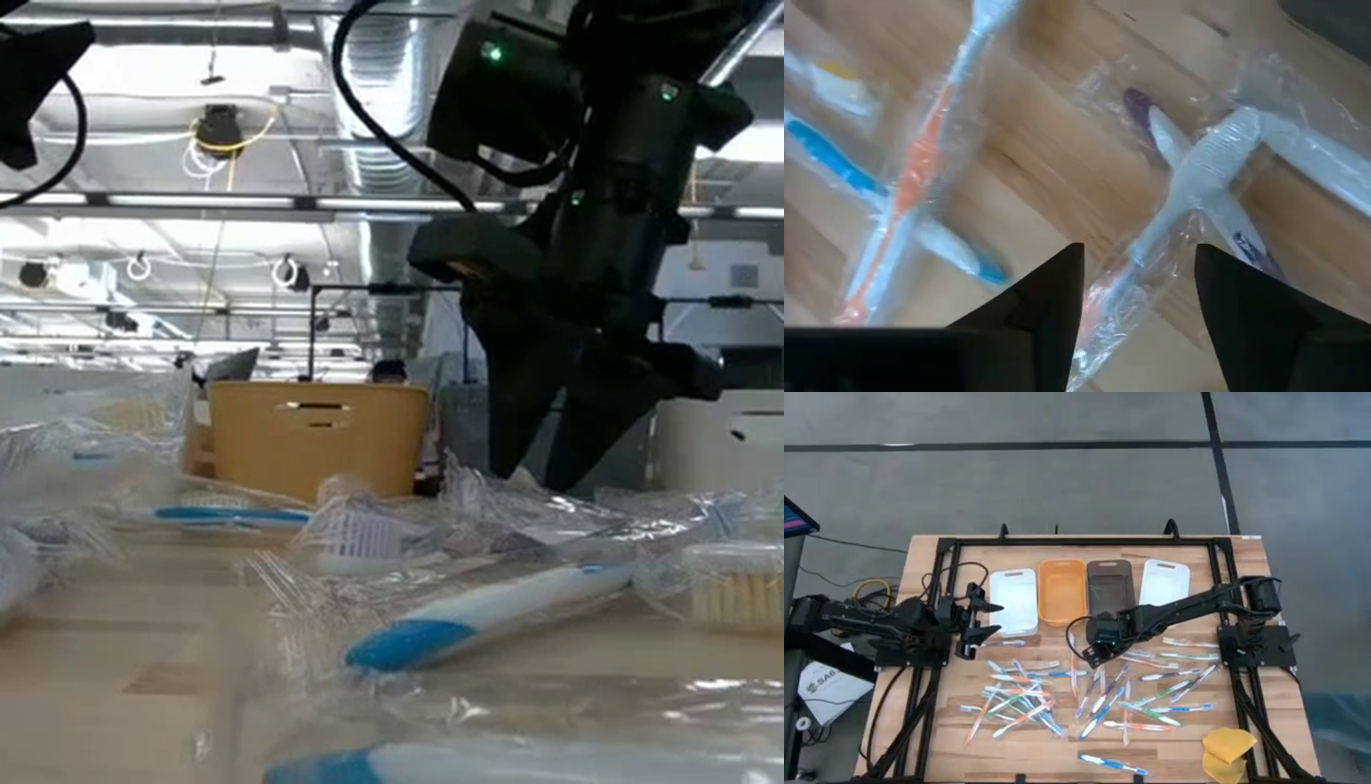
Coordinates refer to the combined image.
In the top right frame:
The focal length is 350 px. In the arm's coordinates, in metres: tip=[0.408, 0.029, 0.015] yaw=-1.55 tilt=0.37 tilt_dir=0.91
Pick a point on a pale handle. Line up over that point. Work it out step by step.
Pale handle: at (1181, 201)
Going straight down, the gripper lands at: (1155, 238)
Gap right in the image: about 0.009 m
Gap up in the image: about 0.015 m
Image right, in the arm's axes = (cos(yaw), sin(yaw)) = (cos(-1.55), sin(-1.55)) = (0.021, -1.000)
Image up, in the arm's axes = (-sin(yaw), cos(yaw)) = (1.000, 0.021)
Move = gap right * image right + gap up * image up = 0.009 * (0.021, -1.000) + 0.015 * (1.000, 0.021) = (0.015, -0.009) m
Target = tip + move = (0.408, 0.029) + (0.015, -0.009) = (0.423, 0.020) m
Distance to move = sqrt(0.015^2 + (-0.009)^2) = 0.017 m
Already lined up (within 0.02 m)? 0.017 < 0.02, so yes
